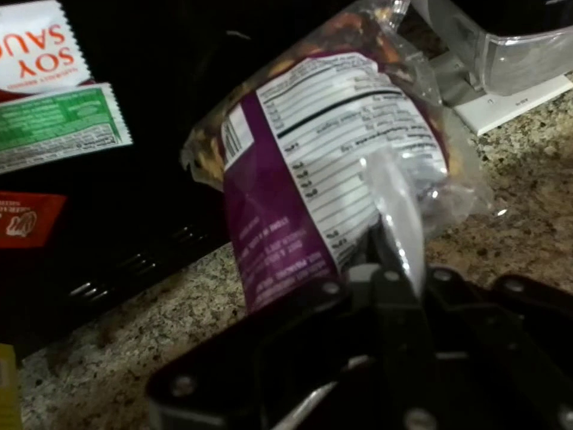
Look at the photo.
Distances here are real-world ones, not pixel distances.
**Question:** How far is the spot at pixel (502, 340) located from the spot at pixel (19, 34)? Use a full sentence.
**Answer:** In the real scene, the spot at pixel (502, 340) and the spot at pixel (19, 34) are separated by 0.191 m, point to point.

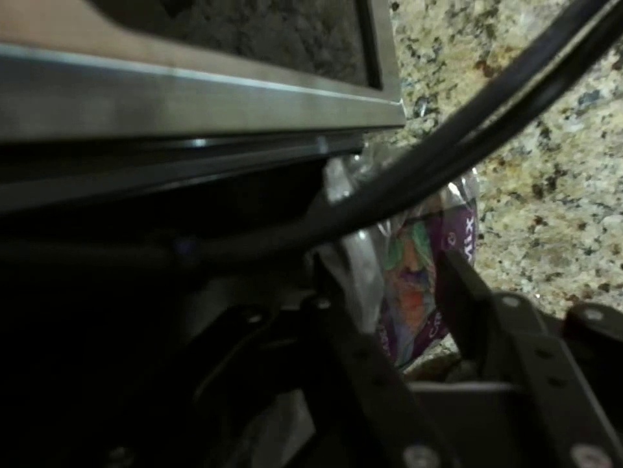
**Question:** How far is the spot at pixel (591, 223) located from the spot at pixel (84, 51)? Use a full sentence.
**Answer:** In the real scene, the spot at pixel (591, 223) and the spot at pixel (84, 51) are separated by 0.280 m, point to point.

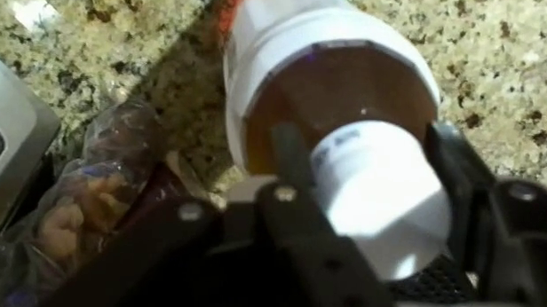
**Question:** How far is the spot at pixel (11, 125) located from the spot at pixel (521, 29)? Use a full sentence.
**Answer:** In the real scene, the spot at pixel (11, 125) and the spot at pixel (521, 29) are separated by 0.259 m, point to point.

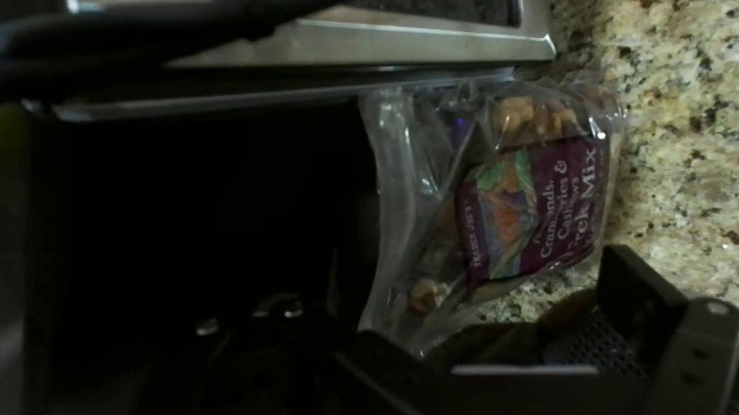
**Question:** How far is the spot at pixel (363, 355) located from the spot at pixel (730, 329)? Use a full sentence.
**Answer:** In the real scene, the spot at pixel (363, 355) and the spot at pixel (730, 329) are separated by 0.081 m, point to point.

